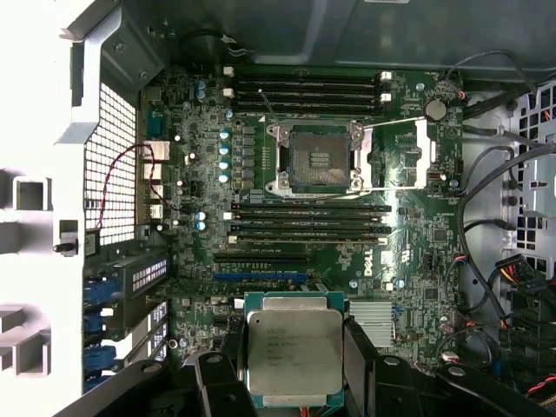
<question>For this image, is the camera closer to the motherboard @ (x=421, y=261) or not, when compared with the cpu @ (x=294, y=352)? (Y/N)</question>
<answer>N.</answer>
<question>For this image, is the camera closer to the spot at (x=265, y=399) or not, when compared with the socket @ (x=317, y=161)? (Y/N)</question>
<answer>Y.</answer>
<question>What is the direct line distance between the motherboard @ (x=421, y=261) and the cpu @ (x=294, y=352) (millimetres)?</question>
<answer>233 millimetres or so.</answer>
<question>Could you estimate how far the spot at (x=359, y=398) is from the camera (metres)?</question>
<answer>Roughly 0.117 metres.</answer>
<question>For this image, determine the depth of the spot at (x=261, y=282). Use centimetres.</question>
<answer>Close to 32.1 centimetres.</answer>
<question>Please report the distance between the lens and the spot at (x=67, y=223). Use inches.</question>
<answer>Approximately 7.1 inches.</answer>
